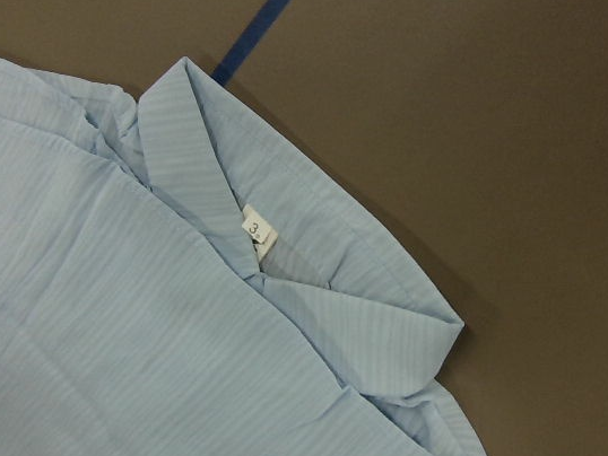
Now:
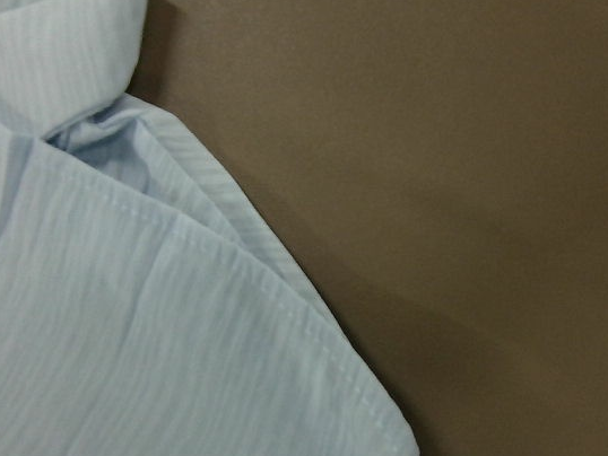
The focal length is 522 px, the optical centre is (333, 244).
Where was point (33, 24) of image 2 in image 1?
[376, 324]
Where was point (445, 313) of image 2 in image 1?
out of view
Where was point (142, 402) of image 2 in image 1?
out of view
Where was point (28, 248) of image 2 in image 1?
[344, 449]
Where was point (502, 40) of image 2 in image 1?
out of view
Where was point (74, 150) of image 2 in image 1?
[385, 407]
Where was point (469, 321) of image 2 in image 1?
out of view
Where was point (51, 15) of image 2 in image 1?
[390, 325]
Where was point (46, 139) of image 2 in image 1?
[371, 400]
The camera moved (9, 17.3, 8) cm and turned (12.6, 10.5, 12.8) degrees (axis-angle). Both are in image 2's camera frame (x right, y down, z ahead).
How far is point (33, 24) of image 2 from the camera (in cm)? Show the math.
Same point in image 1: (376, 324)
Lens distortion: small
With the camera's turn undone = (376, 324) rotated by (-12.6, -10.5, -12.8) degrees = (311, 445)
Disparity in y = 445 - 24 = 421 px
Pixels from centre = 445 - 244 = 201 px
Depth = (focal length · move down - pixels from centre · move ahead) / disparity = (522 · 17.3 - 201 · 8) / 421 = (9030.6 - 1608) / 421 = 7422.6 / 421 = 17.6 cm
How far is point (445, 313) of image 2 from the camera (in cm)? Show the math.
Same point in image 1: out of view, so can't triangulate
Depth by eye ≈ 16.0 cm
